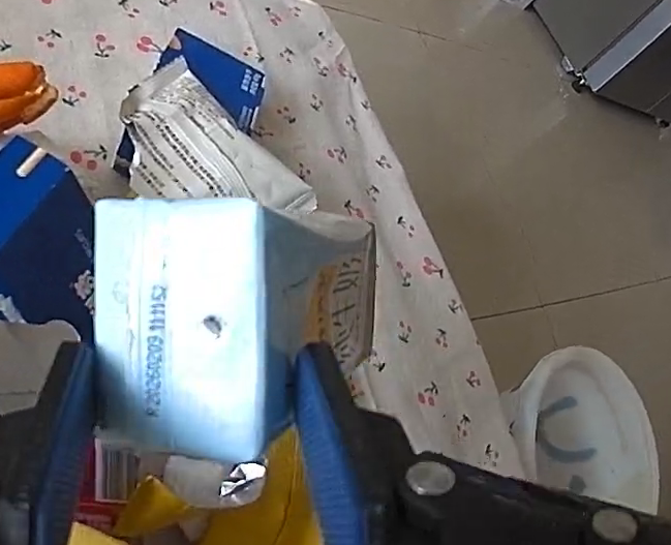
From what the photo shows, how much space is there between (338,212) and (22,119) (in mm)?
195

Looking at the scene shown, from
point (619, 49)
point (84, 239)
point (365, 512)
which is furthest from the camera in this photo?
point (619, 49)

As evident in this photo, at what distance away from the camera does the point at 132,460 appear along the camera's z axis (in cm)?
19.2

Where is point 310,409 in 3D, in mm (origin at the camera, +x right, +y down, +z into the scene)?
(-4, 23, 106)

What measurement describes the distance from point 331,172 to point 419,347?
114 mm

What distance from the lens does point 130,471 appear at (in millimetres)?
190

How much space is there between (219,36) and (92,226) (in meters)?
0.20

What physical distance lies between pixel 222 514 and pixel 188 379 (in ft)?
0.45

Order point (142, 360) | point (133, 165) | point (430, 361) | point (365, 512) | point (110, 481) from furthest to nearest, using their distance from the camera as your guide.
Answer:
point (430, 361) > point (133, 165) > point (110, 481) > point (142, 360) > point (365, 512)

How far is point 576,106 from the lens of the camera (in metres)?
1.59

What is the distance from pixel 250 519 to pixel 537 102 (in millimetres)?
1396

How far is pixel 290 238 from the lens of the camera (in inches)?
4.62

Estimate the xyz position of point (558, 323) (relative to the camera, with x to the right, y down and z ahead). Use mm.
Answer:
(396, 94, 1071)

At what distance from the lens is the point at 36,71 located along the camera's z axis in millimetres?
196

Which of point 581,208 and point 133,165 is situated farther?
point 581,208

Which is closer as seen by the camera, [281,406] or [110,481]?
[281,406]

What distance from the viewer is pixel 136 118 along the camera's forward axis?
0.26 m

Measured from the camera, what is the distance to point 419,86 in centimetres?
112.8

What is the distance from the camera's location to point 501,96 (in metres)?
1.32

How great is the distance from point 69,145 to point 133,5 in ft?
0.38

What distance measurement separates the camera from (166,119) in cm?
26.8

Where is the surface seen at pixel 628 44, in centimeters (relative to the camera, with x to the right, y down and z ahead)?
(81.1, -56.5, 150.0)

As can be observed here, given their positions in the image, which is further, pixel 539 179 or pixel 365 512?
pixel 539 179
